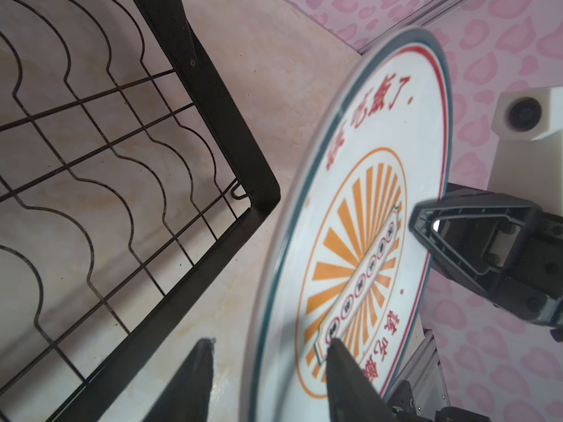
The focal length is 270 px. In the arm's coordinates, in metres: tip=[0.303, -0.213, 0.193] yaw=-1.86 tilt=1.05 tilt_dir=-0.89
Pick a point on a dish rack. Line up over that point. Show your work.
Dish rack: at (23, 116)
Where the gripper would land: (118, 323)
Gap right in the image ~ -0.086 m
Gap up in the image ~ 0.134 m
Image right, in the arm's axes = (cos(yaw), sin(yaw)) = (cos(-1.86), sin(-1.86)) = (-0.285, -0.958)
Image up, in the arm's axes = (-sin(yaw), cos(yaw)) = (0.958, -0.285)
Move = gap right * image right + gap up * image up = -0.086 * (-0.285, -0.958) + 0.134 * (0.958, -0.285) = (0.153, 0.044) m
Target = tip + move = (0.303, -0.213) + (0.153, 0.044) = (0.456, -0.169) m
Distance to move = sqrt(0.153**2 + 0.044**2) = 0.159 m
Lined up before the move (within 0.02 m)? 0.159 >= 0.02, so no
